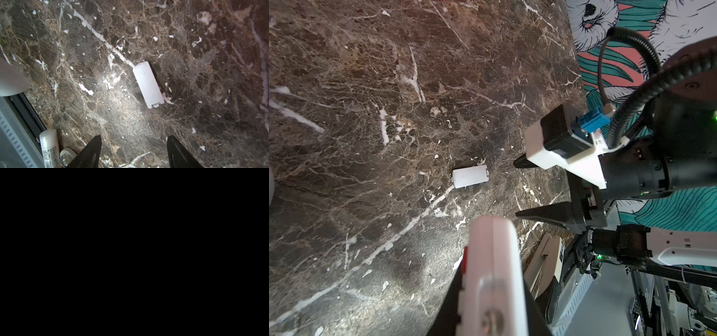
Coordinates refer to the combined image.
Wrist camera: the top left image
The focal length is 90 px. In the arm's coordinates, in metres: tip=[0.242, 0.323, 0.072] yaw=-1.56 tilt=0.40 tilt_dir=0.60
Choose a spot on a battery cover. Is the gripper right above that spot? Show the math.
Battery cover: at (148, 84)
Where the gripper would land: (140, 115)
Gap right in the picture ≈ 0.013 m
Gap up in the picture ≈ 0.048 m
Picture right, in the arm's axes = (cos(yaw), sin(yaw)) = (cos(-1.56), sin(-1.56)) = (0.011, -1.000)
Picture up, in the arm's axes = (-sin(yaw), cos(yaw)) = (1.000, 0.011)
Move = gap right * picture right + gap up * picture up = 0.013 * (0.011, -1.000) + 0.048 * (1.000, 0.011) = (0.048, -0.012) m
New position = tip + move = (0.242, 0.323) + (0.048, -0.012) = (0.290, 0.311) m
Distance to move = sqrt(0.048^2 + (-0.012)^2) = 0.049 m
Lined up (within 0.02 m)? 0.049 >= 0.02, so no
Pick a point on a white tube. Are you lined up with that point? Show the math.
White tube: at (49, 146)
Where the gripper would land: (140, 115)
Gap right in the picture ≈ -0.174 m
Gap up in the picture ≈ -0.068 m
Picture right, in the arm's axes = (cos(yaw), sin(yaw)) = (cos(-1.56), sin(-1.56)) = (0.011, -1.000)
Picture up, in the arm's axes = (-sin(yaw), cos(yaw)) = (1.000, 0.011)
Move = gap right * picture right + gap up * picture up = -0.174 * (0.011, -1.000) + (-0.068) * (1.000, 0.011) = (-0.070, 0.173) m
New position = tip + move = (0.242, 0.323) + (-0.070, 0.173) = (0.172, 0.496) m
Distance to move = sqrt((-0.070)^2 + 0.173^2) = 0.187 m
Lined up (within 0.02 m)? 0.187 >= 0.02, so no
